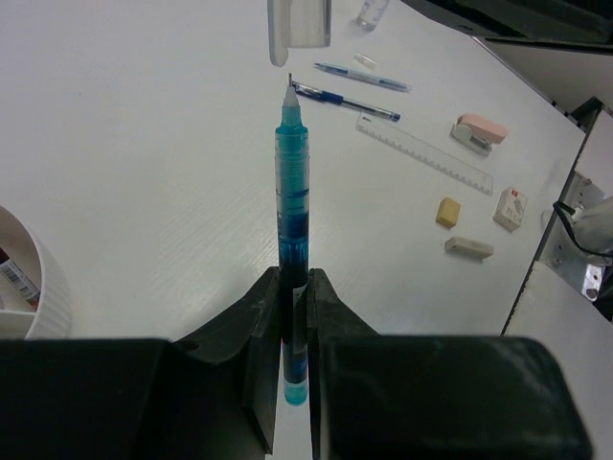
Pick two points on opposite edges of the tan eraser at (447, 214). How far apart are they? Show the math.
Physical size ≈ 3.6 cm
Edges: (444, 226), (452, 199)
Size in the image = sqrt((452 - 444)^2 + (226 - 199)^2) = 28 px
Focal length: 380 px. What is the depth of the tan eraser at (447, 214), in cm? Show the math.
Distance from the camera = focal length * physical size / size in the image = 380 * 3.6 / 28 = 48.9 cm
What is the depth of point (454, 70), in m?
0.594
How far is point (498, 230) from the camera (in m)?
0.484
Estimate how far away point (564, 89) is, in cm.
70.1
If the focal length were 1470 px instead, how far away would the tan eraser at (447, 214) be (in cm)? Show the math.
Distance from the camera = focal length * physical size / size in the image = 1470 * 3.6 / 28 = 189.0 cm
